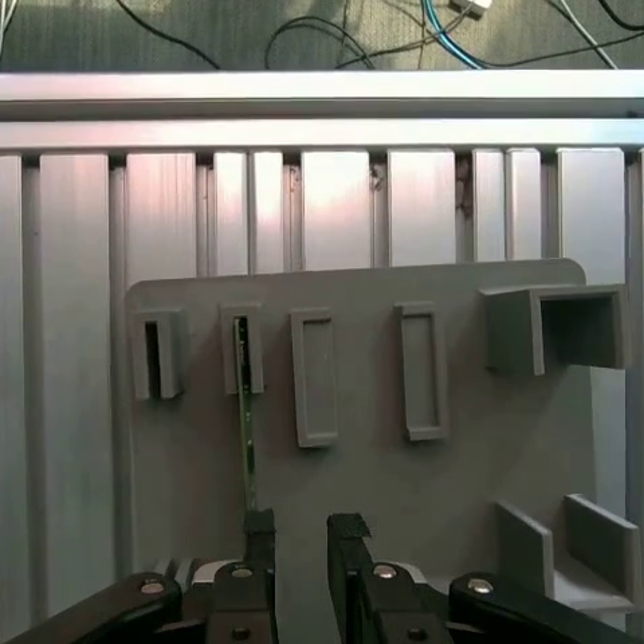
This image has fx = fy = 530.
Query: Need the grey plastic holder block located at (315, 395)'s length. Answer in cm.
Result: The maximum extent of the grey plastic holder block located at (315, 395) is roughly 5.8 cm.
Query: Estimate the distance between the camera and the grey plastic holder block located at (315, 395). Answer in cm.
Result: The estimated depth of the grey plastic holder block located at (315, 395) from the camera is 22.7 cm.
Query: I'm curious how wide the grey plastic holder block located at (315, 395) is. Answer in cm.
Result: The true width of the grey plastic holder block located at (315, 395) is 1.8 cm.
